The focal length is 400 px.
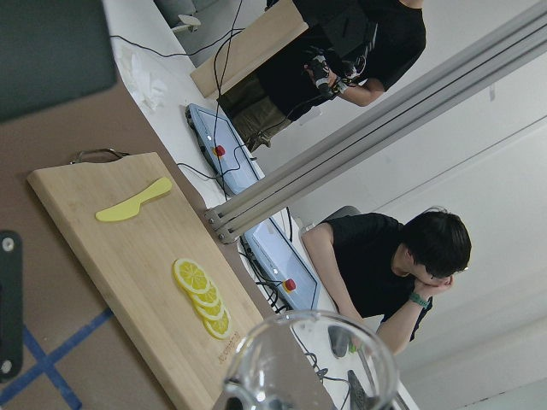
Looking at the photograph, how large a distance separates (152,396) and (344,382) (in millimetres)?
347

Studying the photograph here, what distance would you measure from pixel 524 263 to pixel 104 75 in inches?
111.40

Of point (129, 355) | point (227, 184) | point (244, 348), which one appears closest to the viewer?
point (244, 348)

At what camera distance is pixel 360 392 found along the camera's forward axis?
0.14 meters

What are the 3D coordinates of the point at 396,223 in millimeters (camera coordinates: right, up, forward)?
(434, -70, 1412)

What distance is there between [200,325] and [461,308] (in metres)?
2.51

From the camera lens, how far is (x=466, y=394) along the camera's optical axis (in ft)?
6.80

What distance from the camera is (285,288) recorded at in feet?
3.22

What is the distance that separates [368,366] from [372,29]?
1.16 metres

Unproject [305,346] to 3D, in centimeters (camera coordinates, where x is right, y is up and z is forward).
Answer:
(1.2, -5.6, 15.4)

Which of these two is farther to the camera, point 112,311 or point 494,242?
point 494,242

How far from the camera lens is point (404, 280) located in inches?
50.28

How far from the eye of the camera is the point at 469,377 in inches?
84.52

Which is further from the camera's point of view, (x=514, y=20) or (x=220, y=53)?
(x=220, y=53)

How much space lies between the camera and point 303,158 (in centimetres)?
62.4

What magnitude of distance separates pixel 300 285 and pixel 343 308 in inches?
10.67

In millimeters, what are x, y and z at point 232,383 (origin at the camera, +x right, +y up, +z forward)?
(-13, -54, 119)

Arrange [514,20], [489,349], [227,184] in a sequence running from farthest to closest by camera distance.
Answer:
[489,349] → [227,184] → [514,20]

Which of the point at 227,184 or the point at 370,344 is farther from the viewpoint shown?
the point at 227,184

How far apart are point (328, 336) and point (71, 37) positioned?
137mm

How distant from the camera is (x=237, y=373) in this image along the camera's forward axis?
0.12 metres

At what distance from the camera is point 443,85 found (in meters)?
0.56

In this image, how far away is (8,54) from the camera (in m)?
0.09
